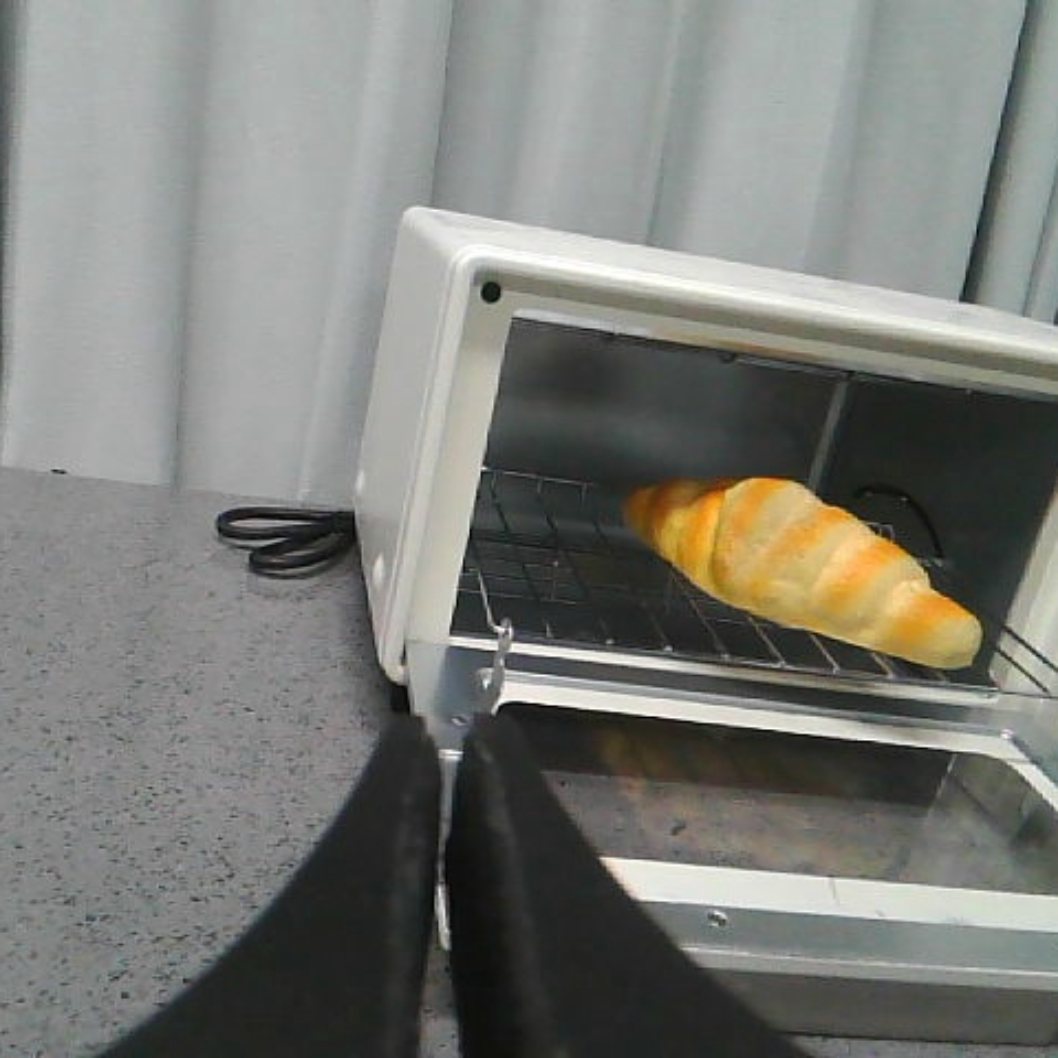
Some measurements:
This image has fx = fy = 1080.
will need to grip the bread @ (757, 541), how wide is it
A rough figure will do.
Probably around 5 cm.

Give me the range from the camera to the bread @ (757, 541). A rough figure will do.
I'd estimate 44 cm.

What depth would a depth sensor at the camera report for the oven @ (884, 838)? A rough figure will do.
Estimated at 44 cm.

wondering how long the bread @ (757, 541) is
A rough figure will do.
About 15 cm, I think.

